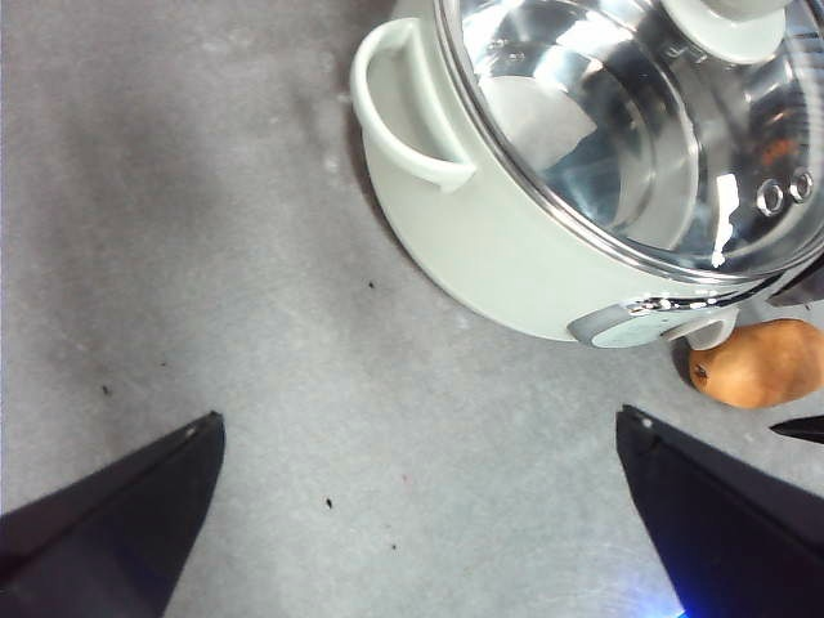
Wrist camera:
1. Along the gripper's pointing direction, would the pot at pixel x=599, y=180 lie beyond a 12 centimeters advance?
Yes.
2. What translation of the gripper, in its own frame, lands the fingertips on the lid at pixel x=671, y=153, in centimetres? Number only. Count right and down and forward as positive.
(+16.3, -3.3, +28.1)
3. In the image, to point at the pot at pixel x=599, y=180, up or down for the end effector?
up
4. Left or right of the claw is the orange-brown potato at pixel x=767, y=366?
right
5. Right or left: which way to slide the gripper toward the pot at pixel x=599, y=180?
right
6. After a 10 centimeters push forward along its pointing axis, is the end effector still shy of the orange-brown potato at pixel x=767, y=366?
Yes.
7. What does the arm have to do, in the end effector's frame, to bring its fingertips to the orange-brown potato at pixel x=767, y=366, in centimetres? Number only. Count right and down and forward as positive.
(+22.2, +9.4, +22.6)
